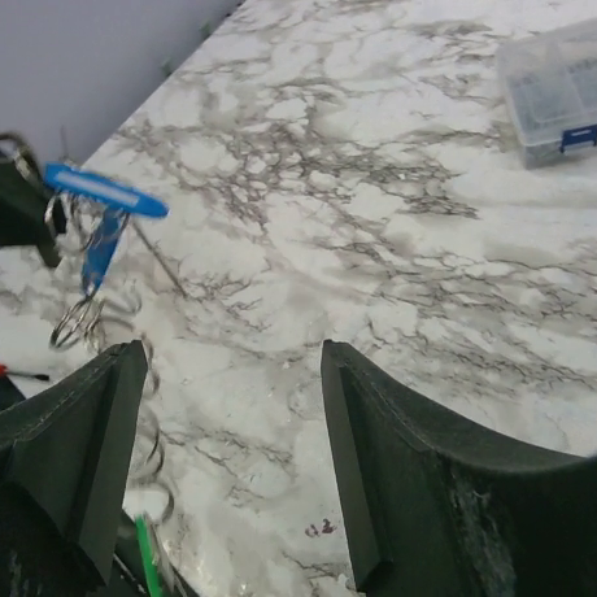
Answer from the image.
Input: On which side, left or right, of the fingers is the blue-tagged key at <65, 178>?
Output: Left
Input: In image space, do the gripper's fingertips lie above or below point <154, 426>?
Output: Above
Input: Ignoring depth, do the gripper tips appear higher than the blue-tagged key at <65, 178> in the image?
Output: No
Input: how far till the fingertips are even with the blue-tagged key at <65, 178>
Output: ~61 mm
